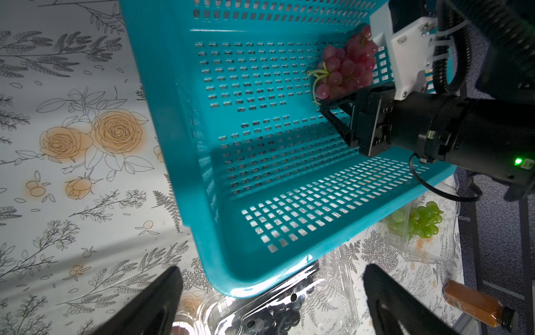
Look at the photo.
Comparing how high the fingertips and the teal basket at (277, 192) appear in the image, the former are lower.
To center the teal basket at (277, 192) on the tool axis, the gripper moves 9 mm right and 44 mm down.
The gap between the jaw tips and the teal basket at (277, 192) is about 140 mm.
